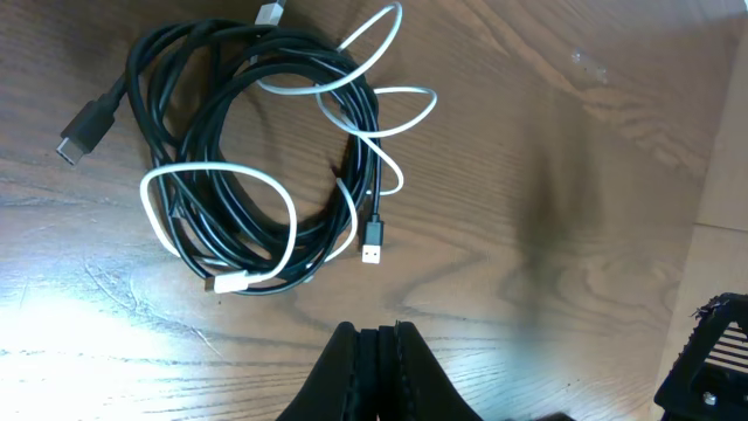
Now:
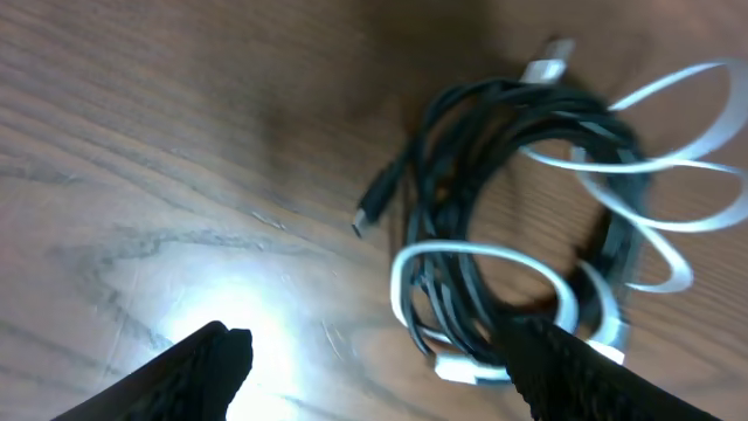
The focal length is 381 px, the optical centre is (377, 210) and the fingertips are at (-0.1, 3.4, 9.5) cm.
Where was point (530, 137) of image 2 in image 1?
[257, 71]
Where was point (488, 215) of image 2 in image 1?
[244, 147]
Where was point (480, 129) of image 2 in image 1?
[213, 65]
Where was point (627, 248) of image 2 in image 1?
[369, 162]
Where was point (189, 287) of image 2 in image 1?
out of view
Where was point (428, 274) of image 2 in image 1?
[184, 202]
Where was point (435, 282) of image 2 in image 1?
[192, 208]
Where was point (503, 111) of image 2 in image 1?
[228, 48]
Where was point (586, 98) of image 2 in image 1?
[304, 36]
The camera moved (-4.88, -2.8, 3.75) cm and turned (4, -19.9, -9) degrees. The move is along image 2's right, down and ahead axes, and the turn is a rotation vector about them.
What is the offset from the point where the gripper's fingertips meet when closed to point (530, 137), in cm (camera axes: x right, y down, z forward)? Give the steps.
Same point in image 1: (257, 71)
Lens distortion: small
Corrected for the turn = (257, 71) rotated by (-4, 19.9, 9) degrees = (413, 99)
Disparity in x = 413 - 530 = -117 px
Pixels from centre = 413 - 377 = 36 px
Depth = (focal length * move right - pixels from centre * move ahead) / disparity = (381 * (-4.88) - 36 * 3.75) / (-117) = (-1859.28 - 135) / (-117) = -1994.28 / (-117) = 17.0 cm
Right of the camera = (x - centre x) * depth / focal length = (530 - 377) * 17.0 / 381 = 6.8 cm
Down from the camera = (y - centre y) * depth / focal length = (137 - 210) * 17.0 / 381 = -3.3 cm
Offset = (right, down, depth) - fingertips = (6.8, -3.3, 17.0) - (-0.1, 3.4, 9.5) = (6.9, -6.7, 7.5) cm
Would the fingertips close on that exact spot? no
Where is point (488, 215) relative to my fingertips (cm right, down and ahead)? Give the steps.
Same point in image 1: (244, 147)
Lens distortion: small
Corrected for the turn = (244, 147) rotated by (-4, 19.9, 9) degrees = (390, 168)
Disparity in x = 390 - 488 = -98 px
Pixels from centre = 390 - 377 = 13 px
Depth = (focal length * move right - pixels from centre * move ahead) / disparity = (381 * (-4.88) - 13 * 3.75) / (-98) = (-1859.28 - 48.75) / (-98) = -1908.03 / (-98) = 19.5 cm
Right of the camera = (x - centre x) * depth / focal length = (488 - 377) * 19.5 / 381 = 5.7 cm
Down from the camera = (y - centre y) * depth / focal length = (215 - 210) * 19.5 / 381 = 0.3 cm
Offset = (right, down, depth) - fingertips = (5.7, 0.3, 19.5) - (-0.1, 3.4, 9.5) = (5.8, -3.1, 10.0) cm
Would the fingertips close on that exact spot? no
